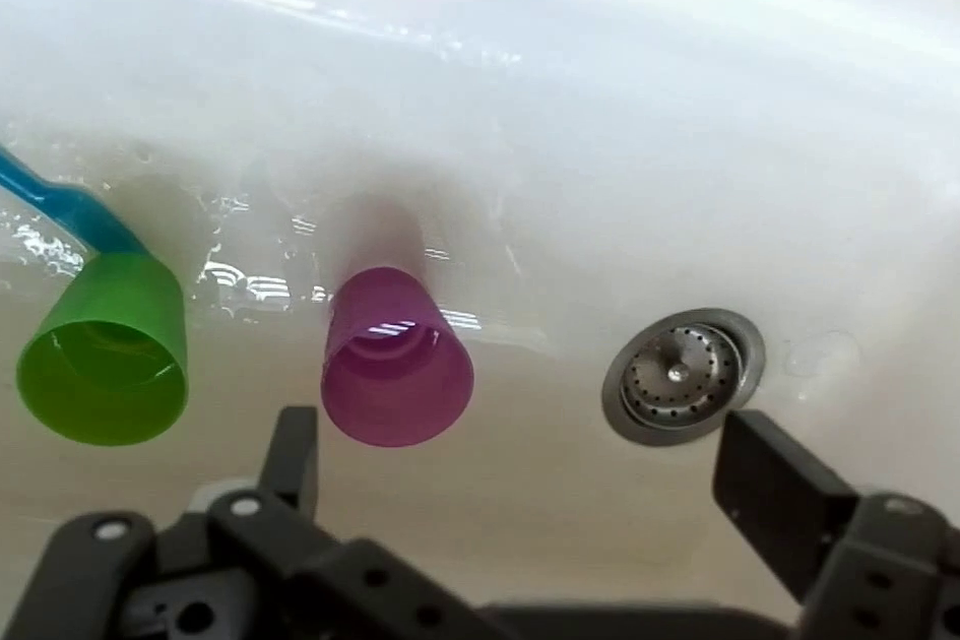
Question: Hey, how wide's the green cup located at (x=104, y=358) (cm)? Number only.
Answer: 7.3

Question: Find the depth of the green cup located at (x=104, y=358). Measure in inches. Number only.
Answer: 15.9

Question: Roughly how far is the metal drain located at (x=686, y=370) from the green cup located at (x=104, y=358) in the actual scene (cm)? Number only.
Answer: 36.3

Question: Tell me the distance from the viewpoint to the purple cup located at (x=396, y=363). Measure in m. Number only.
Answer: 0.419

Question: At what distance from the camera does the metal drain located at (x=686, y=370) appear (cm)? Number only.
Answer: 49.1

